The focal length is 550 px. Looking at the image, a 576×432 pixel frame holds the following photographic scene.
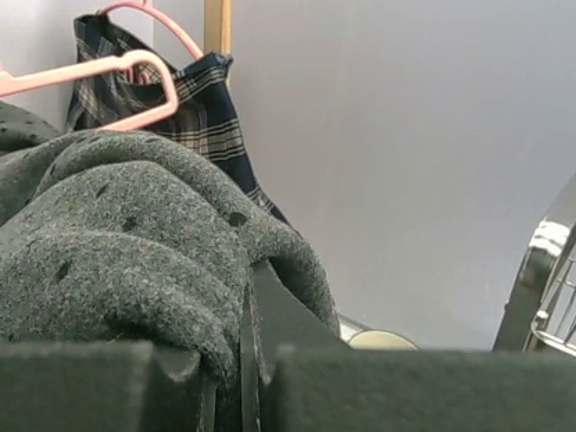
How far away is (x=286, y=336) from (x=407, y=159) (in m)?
0.780

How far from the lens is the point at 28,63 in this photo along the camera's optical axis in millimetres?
786

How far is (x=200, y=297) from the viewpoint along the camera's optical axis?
0.089m

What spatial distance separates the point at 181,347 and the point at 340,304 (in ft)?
3.076

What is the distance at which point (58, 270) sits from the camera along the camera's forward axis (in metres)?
0.088

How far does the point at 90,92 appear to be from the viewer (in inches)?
31.59

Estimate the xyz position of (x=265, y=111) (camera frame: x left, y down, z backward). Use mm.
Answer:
(40, -182, -942)

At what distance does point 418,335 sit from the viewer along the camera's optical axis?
3.064ft

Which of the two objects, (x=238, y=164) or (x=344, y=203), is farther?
(x=344, y=203)

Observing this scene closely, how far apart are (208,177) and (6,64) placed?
2.568 feet

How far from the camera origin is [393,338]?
32.86 inches

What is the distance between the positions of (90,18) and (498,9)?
0.559 m

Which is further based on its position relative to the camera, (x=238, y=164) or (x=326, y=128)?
(x=326, y=128)

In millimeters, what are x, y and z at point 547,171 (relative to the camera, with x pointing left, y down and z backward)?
(-336, -59, -736)

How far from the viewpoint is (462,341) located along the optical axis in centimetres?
89.2

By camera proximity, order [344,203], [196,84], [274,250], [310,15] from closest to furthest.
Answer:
1. [274,250]
2. [196,84]
3. [310,15]
4. [344,203]

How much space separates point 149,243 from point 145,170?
0.023m

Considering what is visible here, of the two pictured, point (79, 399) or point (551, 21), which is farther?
point (551, 21)

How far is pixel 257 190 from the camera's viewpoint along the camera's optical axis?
0.630 metres

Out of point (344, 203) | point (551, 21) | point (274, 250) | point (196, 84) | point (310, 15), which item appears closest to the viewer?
point (274, 250)

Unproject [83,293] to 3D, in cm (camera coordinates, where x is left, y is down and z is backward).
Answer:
(3.2, 1.2, -8.5)

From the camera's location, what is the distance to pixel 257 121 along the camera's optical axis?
959 mm
